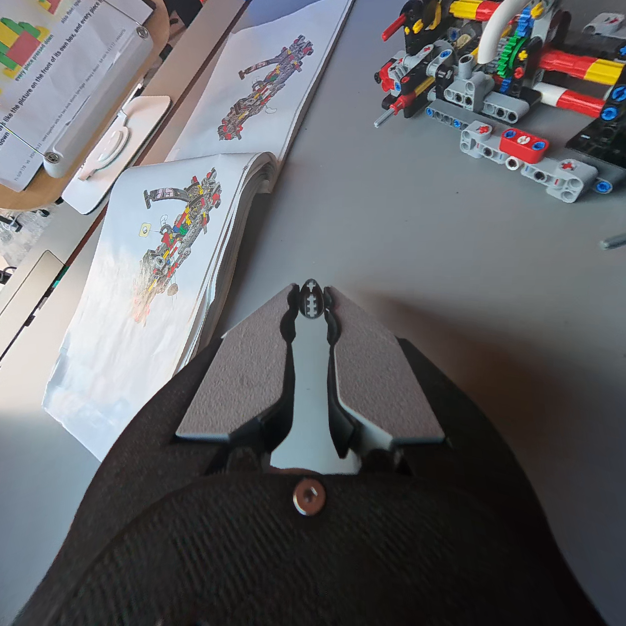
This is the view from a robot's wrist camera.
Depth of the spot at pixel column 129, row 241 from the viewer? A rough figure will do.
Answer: 27 centimetres
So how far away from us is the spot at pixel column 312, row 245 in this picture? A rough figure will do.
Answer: 20 centimetres
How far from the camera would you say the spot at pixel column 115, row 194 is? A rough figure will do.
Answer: 29 centimetres
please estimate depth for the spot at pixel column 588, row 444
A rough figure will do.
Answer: 10 centimetres
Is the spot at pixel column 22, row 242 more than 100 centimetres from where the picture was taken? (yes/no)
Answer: Yes
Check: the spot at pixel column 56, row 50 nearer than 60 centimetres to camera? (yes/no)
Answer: Yes
